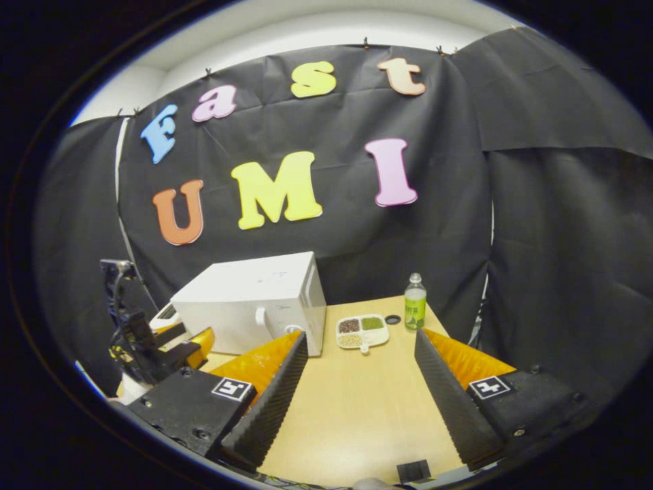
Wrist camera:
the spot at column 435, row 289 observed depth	90.1 centimetres
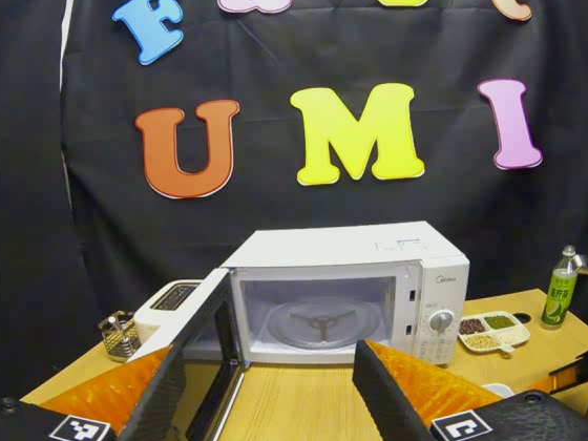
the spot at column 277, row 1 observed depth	77.4 centimetres
